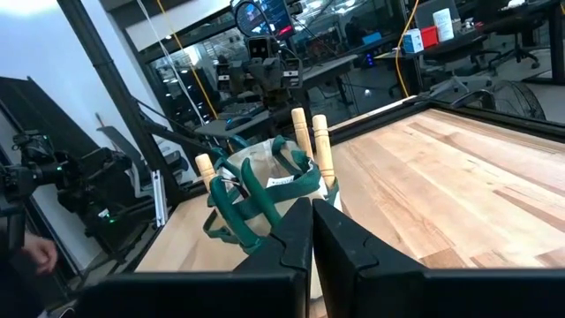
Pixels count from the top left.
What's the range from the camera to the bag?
roughly 0.274 meters

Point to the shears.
shears not visible

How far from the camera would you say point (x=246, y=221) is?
roughly 0.285 meters

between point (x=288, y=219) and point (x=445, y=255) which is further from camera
point (x=445, y=255)

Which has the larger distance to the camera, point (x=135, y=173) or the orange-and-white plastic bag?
not in the image

